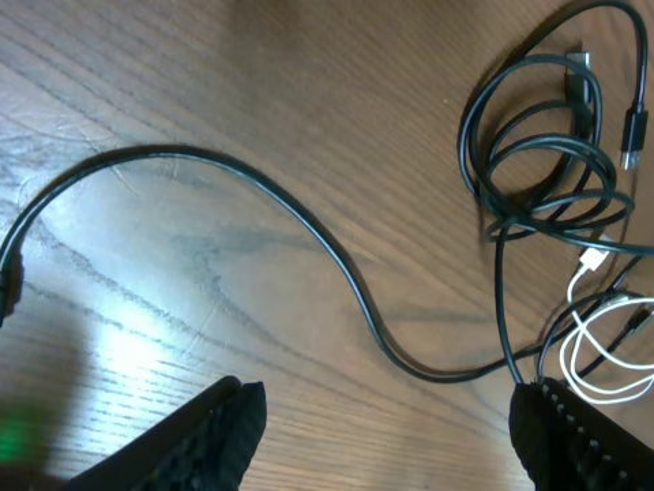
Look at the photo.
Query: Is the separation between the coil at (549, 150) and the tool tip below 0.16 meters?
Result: No
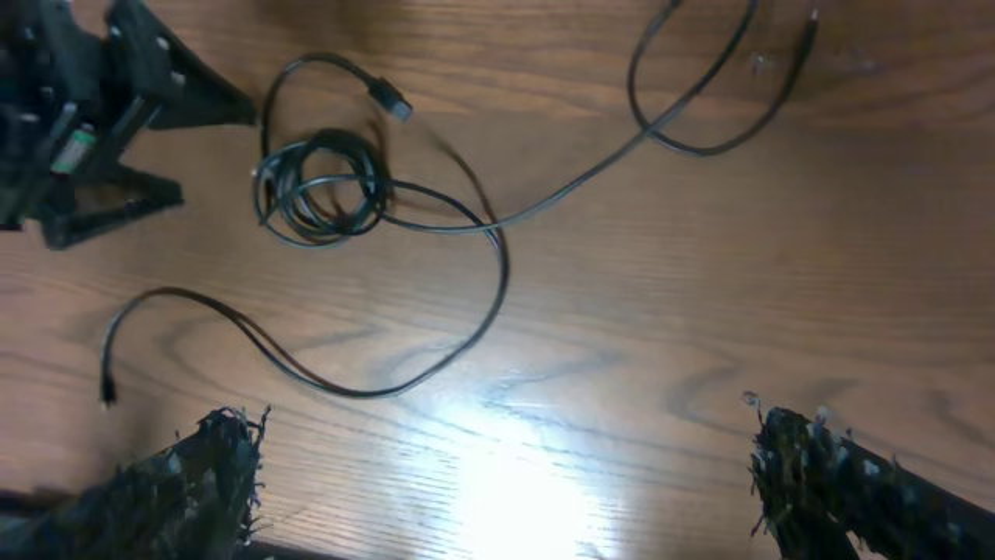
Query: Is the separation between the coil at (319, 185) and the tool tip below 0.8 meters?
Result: Yes
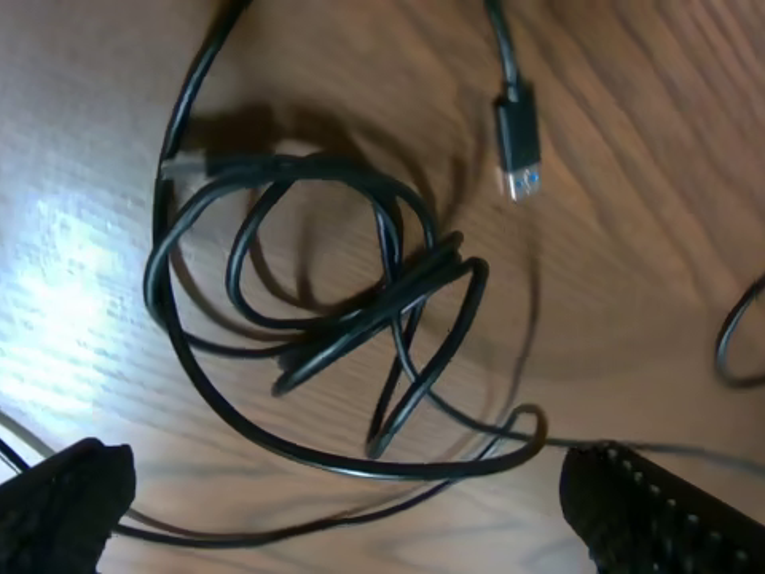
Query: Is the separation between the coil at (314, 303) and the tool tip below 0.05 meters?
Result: No
